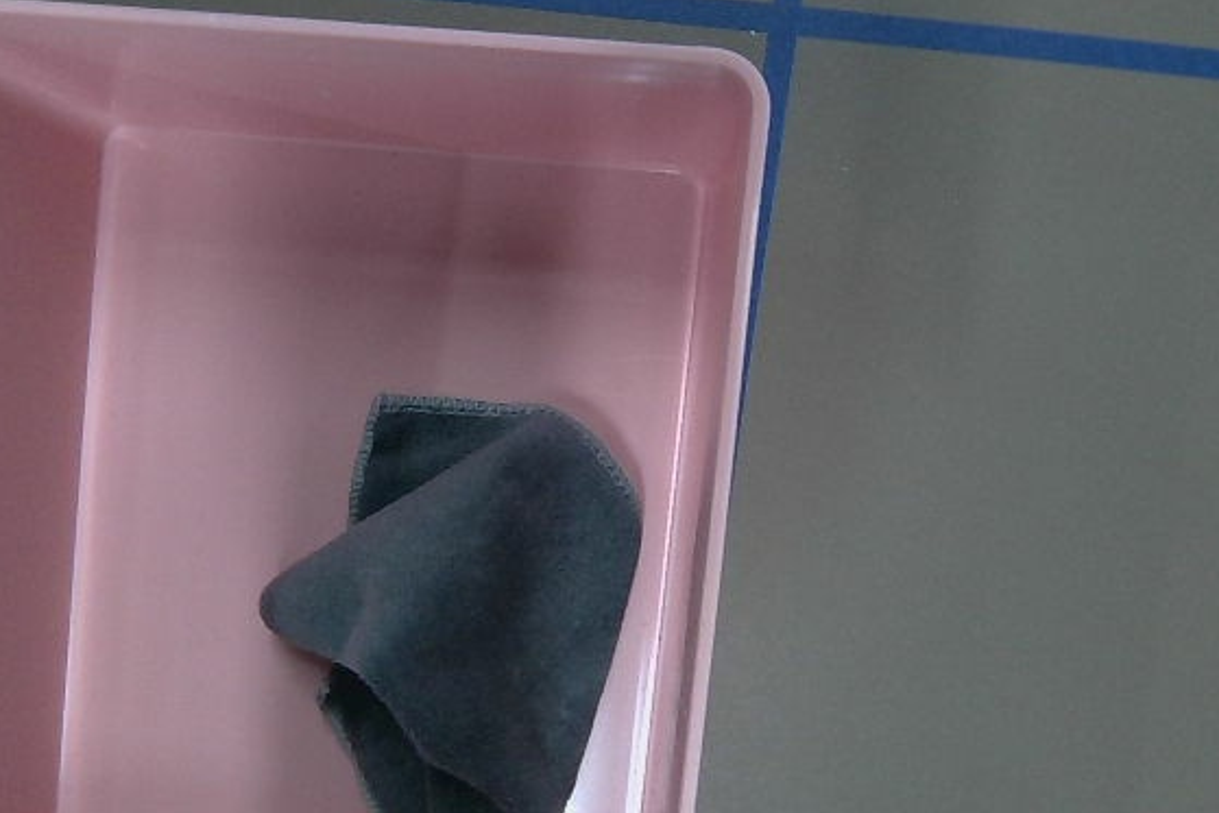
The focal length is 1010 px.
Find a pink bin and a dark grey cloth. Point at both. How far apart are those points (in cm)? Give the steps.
Pink bin: at (175, 236), depth ≈ 37.3 cm
Dark grey cloth: at (461, 607), depth ≈ 32.3 cm
Gap in the image plane ≈ 17.0 cm
Depth gap = 37.3 − 32.3 = 5.0 cm
Straight-line distance = √(gap in the image plane² + depth gap²) = √(17.0² + 5.0²) = 17.7 cm
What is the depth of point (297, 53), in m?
0.284
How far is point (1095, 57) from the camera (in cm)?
34.8
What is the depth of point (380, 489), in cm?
37.2
